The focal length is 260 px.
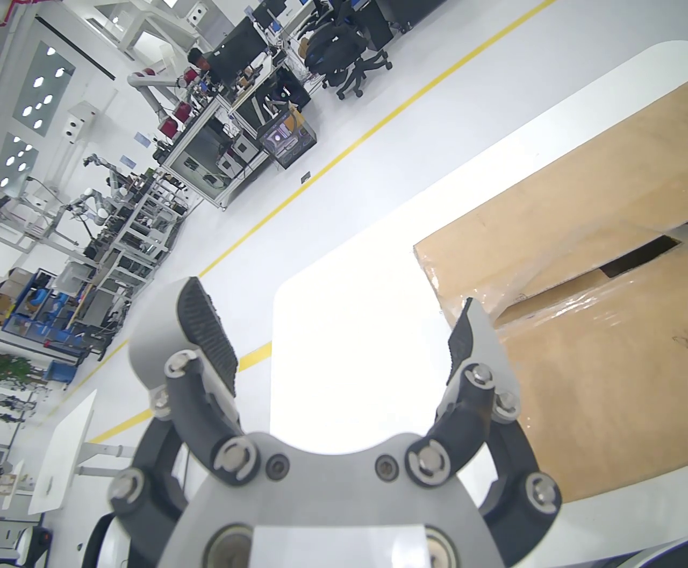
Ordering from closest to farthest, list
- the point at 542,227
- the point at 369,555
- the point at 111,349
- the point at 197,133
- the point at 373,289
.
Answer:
1. the point at 369,555
2. the point at 542,227
3. the point at 373,289
4. the point at 197,133
5. the point at 111,349

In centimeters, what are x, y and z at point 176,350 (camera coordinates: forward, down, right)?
(8.1, 2.1, -5.1)

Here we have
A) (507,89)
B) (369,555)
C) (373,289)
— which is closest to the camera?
(369,555)

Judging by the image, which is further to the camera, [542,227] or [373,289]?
[373,289]

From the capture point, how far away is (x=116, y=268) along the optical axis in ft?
13.292

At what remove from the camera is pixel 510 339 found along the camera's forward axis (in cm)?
18.5

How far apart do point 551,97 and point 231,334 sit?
2433 mm

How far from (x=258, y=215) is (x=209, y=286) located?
2.912 feet

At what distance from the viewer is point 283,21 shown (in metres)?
4.004

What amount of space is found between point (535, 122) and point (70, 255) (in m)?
6.165

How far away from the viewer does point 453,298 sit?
242 mm

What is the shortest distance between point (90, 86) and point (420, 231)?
27.515 ft

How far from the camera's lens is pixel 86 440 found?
110.14 inches

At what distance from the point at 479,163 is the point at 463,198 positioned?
0.284 ft

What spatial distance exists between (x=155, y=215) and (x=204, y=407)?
5668 mm

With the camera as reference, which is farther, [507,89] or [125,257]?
[125,257]

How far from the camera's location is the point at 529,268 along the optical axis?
8.33 inches

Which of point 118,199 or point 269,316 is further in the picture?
point 118,199

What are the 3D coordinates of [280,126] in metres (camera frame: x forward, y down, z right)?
(2.555, -1.623, -0.549)

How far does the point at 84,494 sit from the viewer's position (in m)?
2.202

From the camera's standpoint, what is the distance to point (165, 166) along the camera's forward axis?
304.0 cm

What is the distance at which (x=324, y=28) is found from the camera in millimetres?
2255

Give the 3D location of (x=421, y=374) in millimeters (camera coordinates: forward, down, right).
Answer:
(385, 133, 132)
